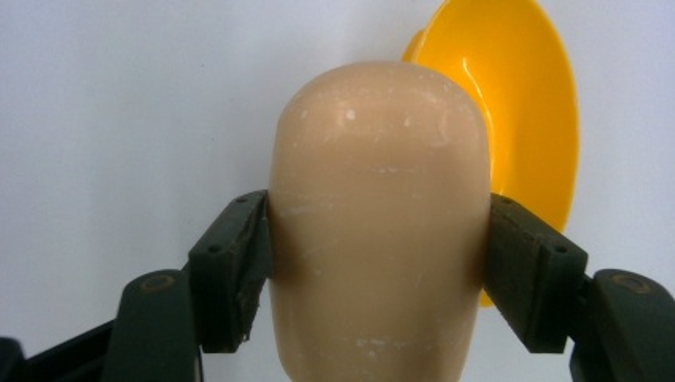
In this picture, how far from the camera is the yellow bowl at (529, 102)? Round it. 16 centimeters.
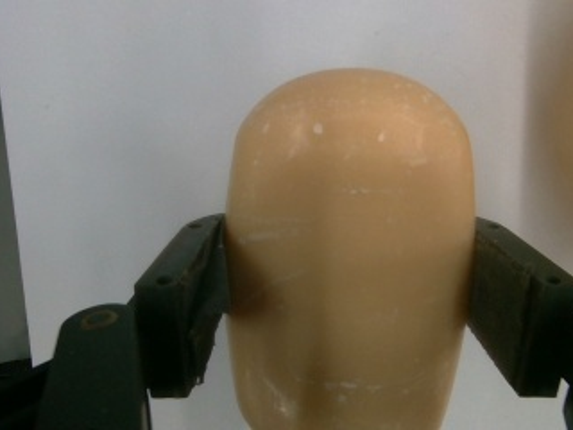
In this picture, how far from the camera is the tan rounded block at (350, 251)? Round it. 7 centimeters.
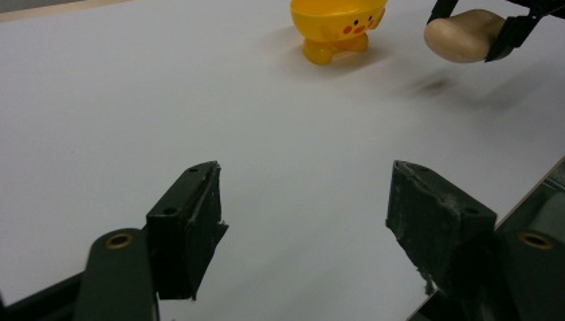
In this picture, how far from the camera is the spot at (271, 300)? Round it. 16 centimeters.
